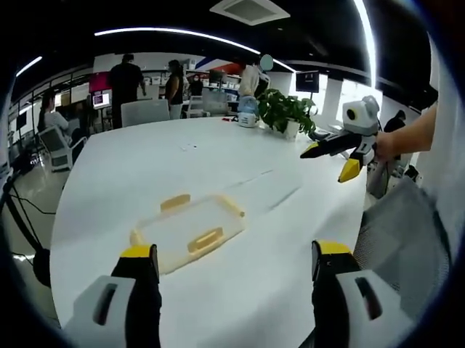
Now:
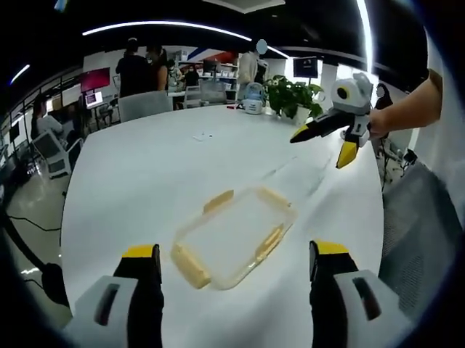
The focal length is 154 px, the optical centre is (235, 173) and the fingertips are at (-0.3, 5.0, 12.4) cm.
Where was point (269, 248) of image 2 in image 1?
[206, 248]
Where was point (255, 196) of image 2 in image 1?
[214, 202]
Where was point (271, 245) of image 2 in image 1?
[207, 245]
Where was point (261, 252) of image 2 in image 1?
[195, 249]
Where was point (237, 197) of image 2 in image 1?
[196, 201]
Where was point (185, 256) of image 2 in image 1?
[139, 241]
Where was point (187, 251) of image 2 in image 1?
[141, 238]
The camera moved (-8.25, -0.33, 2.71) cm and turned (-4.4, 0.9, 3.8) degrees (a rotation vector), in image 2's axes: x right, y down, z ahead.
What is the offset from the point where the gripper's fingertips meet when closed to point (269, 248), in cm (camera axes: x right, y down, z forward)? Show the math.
In image 1: (206, 248)
Lens distortion: too large to triangulate
Depth by eye ≈ 17.7 cm
Right of the camera ≈ 4.4 cm
Down from the camera ≈ 9.5 cm
Offset = (right, down, depth) − fingertips = (4.4, 9.5, 17.7) − (-0.3, 5.0, 12.4) = (4.7, 4.5, 5.3) cm
Would the fingertips close on that exact spot? no
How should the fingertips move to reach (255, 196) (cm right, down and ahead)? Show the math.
In image 1: (214, 202)
Lens distortion: small
Without the rotation = (214, 202) rotated by (4.4, -0.9, -3.8) degrees = (213, 191)
Shift in x = 213 − 255 = -42 px
Pixels from centre = 213 − 235 = -22 px
Depth = (focal length × move right − pixels from centre × move ahead) ÷ shift = (154 × (-8.25) − (-22) × 2.71) ÷ (-42) = (-1270.5 − (-59.62)) ÷ (-42) = -1210.88 ÷ (-42) = 28.8 cm
Right of the camera = (x − centre x) × depth ÷ focal length = (255 − 235) × 28.8 ÷ 154 = 3.7 cm
Down from the camera = (y − centre y) × depth ÷ focal length = (196 − 173) × 28.8 ÷ 154 = 4.3 cm
Offset = (right, down, depth) − fingertips = (3.7, 4.3, 28.8) − (-0.3, 5.0, 12.4) = (4.0, -0.7, 16.4) cm
Would the fingertips close on that exact spot? no
